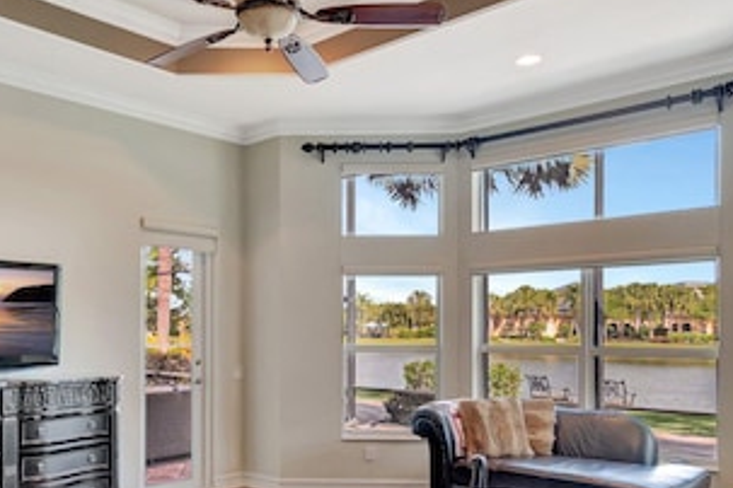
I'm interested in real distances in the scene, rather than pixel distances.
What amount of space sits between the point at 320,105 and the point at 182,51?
2485 mm

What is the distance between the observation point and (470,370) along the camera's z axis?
5.92 m

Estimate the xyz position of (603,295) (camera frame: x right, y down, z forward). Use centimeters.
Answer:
(174, 43, 563)

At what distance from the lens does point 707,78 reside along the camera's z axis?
5223 millimetres

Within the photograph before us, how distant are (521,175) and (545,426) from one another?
208 cm

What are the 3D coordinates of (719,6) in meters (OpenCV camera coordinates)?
(1.87, -1.25, 4.38)

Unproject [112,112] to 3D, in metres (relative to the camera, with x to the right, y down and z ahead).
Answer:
(-1.91, -0.97, 5.20)

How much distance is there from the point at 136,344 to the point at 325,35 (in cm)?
259

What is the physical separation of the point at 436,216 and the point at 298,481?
8.32ft

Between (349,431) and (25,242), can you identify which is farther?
(349,431)

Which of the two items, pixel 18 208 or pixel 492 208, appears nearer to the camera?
pixel 18 208

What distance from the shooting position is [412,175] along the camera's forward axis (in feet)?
20.5

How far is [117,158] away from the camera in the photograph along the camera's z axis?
5.19 metres

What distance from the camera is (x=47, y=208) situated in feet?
15.3

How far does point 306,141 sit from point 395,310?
64.0 inches

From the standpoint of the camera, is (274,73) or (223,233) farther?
(223,233)

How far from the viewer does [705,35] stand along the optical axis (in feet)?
15.7

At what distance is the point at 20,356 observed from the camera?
168 inches

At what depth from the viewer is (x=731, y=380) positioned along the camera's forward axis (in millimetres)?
4905

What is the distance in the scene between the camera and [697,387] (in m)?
5.14

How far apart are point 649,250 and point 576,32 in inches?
66.7
